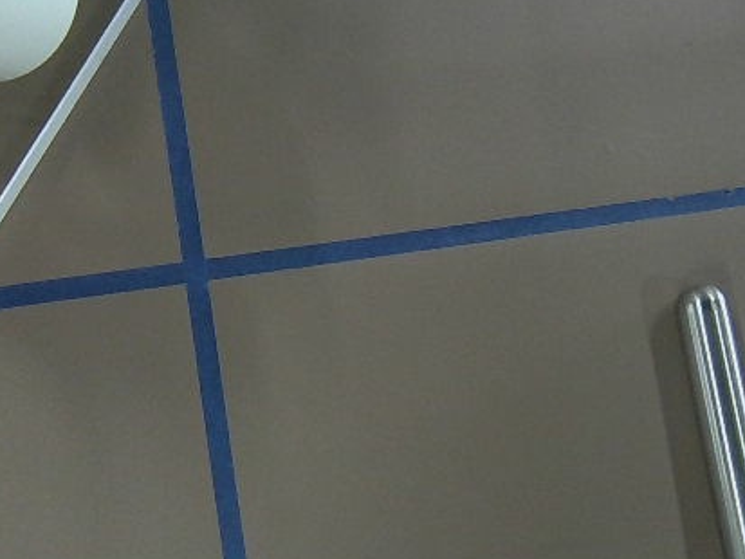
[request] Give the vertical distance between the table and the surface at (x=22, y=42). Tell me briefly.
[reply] Relative to the table, the height of the surface at (x=22, y=42) is 4.0 in.
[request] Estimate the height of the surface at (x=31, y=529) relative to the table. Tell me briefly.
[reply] Measured up from the table, the surface at (x=31, y=529) is at 0.0 in.
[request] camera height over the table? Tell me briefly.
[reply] The camera is 15.5 in above the table.
